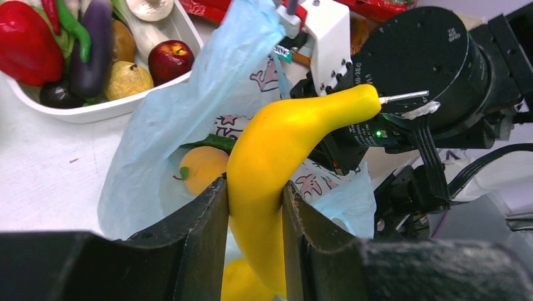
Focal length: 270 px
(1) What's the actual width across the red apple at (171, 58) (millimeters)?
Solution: That'd be about 75 millimeters.
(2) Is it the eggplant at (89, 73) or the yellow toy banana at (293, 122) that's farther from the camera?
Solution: It would be the eggplant.
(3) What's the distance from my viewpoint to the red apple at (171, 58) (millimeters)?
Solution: The camera is 430 millimeters from the red apple at (171, 58).
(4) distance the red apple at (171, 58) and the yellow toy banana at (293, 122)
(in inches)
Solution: 14.7 inches or so.
